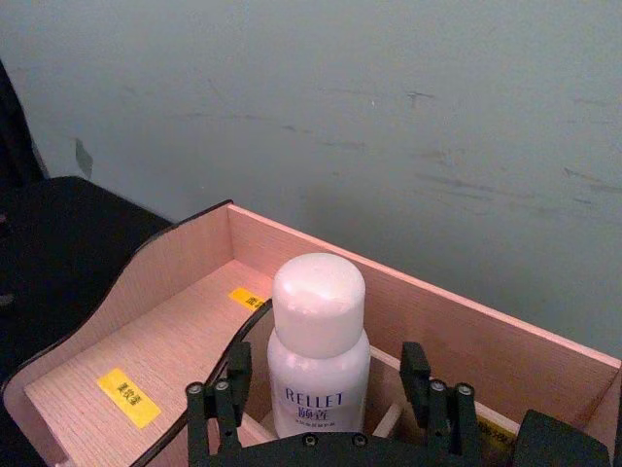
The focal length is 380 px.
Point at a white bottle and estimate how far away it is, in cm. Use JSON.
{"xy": [318, 345], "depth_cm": 14.2}
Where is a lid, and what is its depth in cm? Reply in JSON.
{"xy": [318, 287], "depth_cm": 13.8}
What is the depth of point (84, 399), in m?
0.223
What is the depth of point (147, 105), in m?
0.488
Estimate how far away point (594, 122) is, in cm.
21.9
